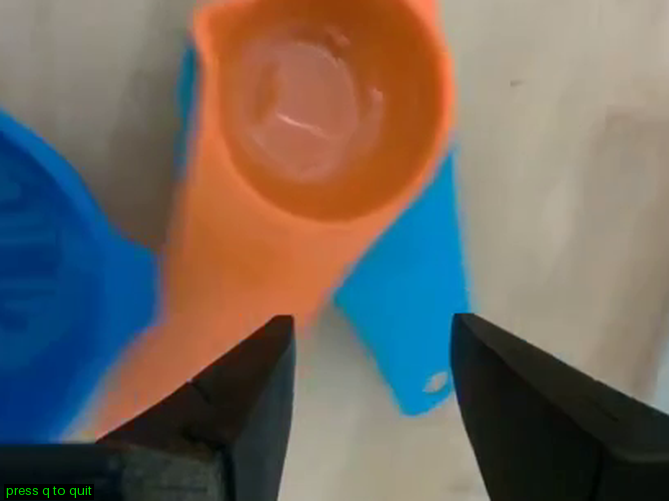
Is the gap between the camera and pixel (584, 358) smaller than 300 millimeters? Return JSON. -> {"estimate": true}
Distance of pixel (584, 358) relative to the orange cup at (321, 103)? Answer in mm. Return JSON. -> {"estimate_mm": 147}
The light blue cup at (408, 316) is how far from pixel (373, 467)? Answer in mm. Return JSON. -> {"estimate_mm": 55}
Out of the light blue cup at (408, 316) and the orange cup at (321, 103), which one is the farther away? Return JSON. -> {"estimate": "light blue cup"}
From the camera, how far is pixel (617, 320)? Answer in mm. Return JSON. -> {"estimate_mm": 210}
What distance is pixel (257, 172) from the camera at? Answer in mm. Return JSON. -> {"estimate_mm": 132}
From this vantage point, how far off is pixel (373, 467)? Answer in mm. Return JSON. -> {"estimate_mm": 183}
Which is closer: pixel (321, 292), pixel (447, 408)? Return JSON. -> {"estimate": "pixel (321, 292)"}
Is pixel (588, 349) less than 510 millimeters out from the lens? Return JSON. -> {"estimate": true}
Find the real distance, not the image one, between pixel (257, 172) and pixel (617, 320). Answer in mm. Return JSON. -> {"estimate_mm": 160}
